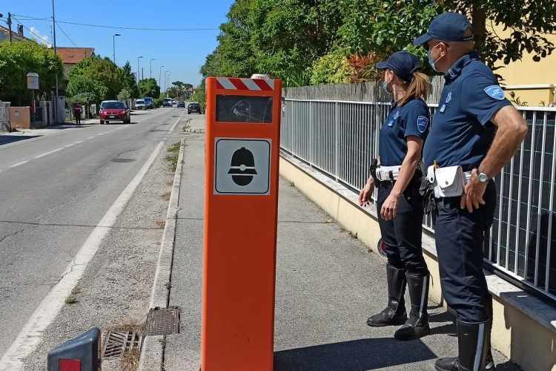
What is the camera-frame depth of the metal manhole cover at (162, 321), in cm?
457.0
